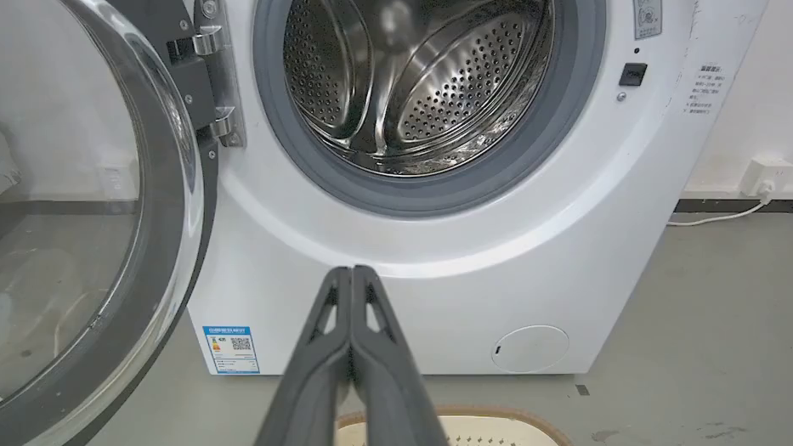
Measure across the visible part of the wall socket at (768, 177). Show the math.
Real size: about 10.7 cm
Edge pixels: (743, 177), (788, 177)
Apparent size = 788 - 743 = 45 px
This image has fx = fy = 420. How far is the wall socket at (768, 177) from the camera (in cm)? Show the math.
Distance = focal length * real size / apparent size = 420 * 10.7 / 45 = 99.9 cm
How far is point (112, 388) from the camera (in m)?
0.26
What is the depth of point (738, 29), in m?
0.35
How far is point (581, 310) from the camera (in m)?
0.57
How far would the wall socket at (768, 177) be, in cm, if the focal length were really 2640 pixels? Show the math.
Distance = focal length * real size / apparent size = 2640 * 10.7 / 45 = 627.7 cm
